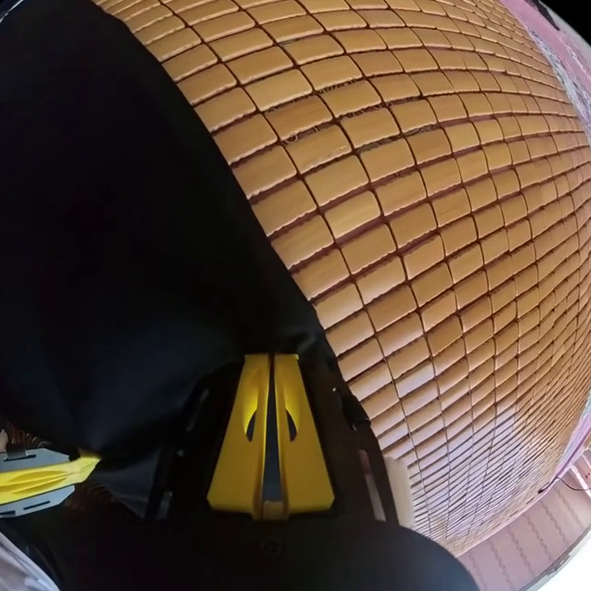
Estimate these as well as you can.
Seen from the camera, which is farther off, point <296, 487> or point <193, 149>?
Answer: Point <193, 149>
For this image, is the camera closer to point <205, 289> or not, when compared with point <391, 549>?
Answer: No
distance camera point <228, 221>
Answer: 0.137 m
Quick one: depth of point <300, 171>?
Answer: 0.142 m
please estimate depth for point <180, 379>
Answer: 0.146 m
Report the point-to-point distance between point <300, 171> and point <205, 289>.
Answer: 0.090 m
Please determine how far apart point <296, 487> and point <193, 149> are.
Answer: 0.163 m
